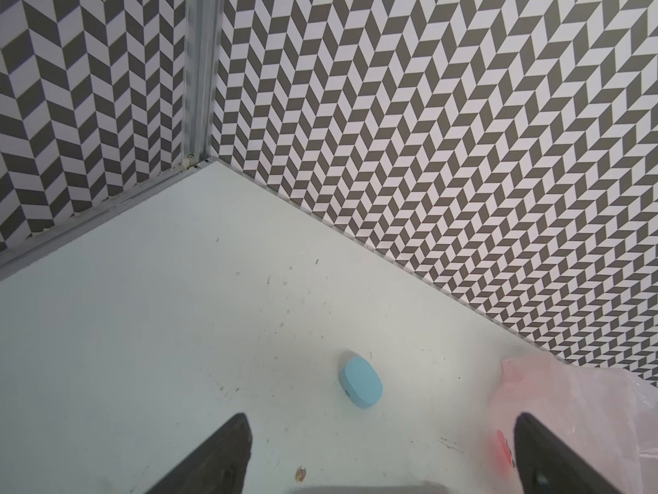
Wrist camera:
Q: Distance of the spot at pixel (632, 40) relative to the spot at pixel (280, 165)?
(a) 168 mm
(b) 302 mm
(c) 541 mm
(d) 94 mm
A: c
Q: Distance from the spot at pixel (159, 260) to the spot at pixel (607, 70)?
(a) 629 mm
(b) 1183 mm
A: a
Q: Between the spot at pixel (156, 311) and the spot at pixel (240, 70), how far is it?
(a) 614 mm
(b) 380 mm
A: b
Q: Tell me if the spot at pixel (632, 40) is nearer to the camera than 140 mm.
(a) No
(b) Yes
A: a
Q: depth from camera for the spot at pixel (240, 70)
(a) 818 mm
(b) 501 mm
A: b
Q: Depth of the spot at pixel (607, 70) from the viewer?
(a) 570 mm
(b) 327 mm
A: b
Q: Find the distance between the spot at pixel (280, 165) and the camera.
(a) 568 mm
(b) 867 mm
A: a
